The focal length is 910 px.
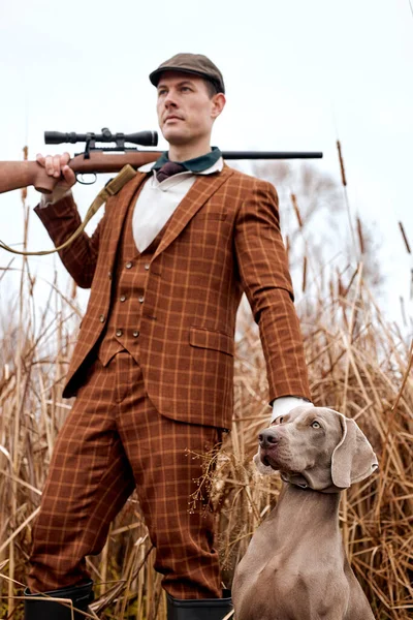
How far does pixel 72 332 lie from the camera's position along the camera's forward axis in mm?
4664

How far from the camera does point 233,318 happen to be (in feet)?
11.5

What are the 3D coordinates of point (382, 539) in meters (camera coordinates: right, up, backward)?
(0.79, -1.03, -4.07)

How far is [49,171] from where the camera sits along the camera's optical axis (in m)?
3.61

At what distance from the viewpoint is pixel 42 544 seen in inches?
128

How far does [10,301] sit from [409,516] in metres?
2.24

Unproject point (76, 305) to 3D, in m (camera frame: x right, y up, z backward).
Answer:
(-0.68, 0.02, -4.72)

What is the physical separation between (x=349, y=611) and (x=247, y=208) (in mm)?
1538

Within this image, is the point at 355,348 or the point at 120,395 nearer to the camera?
the point at 120,395

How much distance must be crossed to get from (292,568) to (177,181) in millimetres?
1659

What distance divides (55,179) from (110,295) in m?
0.56

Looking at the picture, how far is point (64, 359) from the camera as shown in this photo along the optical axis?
4496mm

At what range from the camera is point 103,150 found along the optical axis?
12.3 ft

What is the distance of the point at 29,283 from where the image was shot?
13.9ft

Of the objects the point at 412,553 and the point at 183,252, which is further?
the point at 412,553

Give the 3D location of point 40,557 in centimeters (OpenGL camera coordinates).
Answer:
(-60, -90, -328)

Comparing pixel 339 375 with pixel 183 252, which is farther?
pixel 339 375

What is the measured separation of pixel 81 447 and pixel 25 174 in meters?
1.13

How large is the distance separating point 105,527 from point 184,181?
136cm

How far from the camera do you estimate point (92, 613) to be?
344 centimetres

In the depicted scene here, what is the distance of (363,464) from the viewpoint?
268cm
